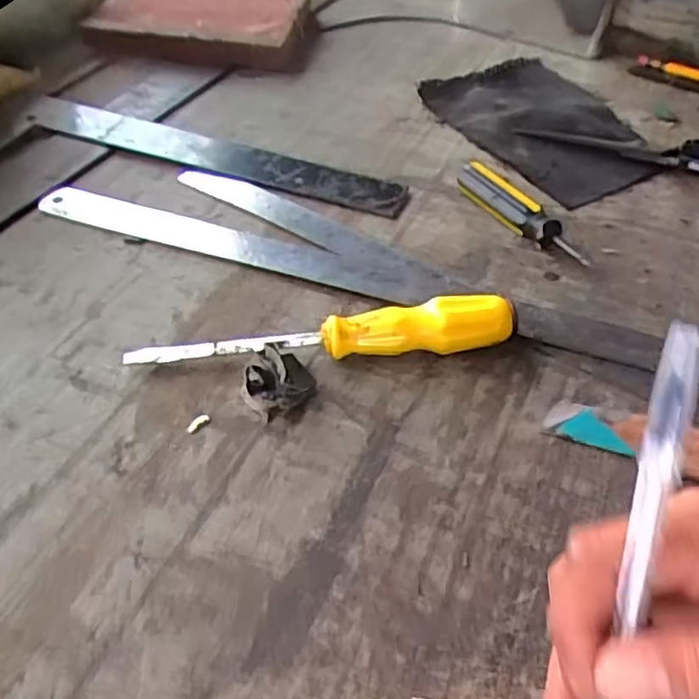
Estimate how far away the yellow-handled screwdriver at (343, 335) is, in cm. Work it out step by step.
Opposite edges: (124, 365), (509, 302)
Real size across the line of sight ≈ 20.6 cm
Size in the image = √((509 − 124)² + (365 − 302)²) = 390 px
Focal length ≈ 670 px
Depth = focal length × real size / size in the image = 670 × 20.6 / 390 = 35.4 cm
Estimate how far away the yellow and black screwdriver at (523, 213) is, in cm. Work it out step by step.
Opposite edges: (461, 169), (589, 264)
Real size across the line of sight ≈ 10.4 cm
Size in the image = √((589 − 461)² + (264 − 169)²) = 159 px
Depth = focal length × real size / size in the image = 670 × 10.4 / 159 = 43.8 cm
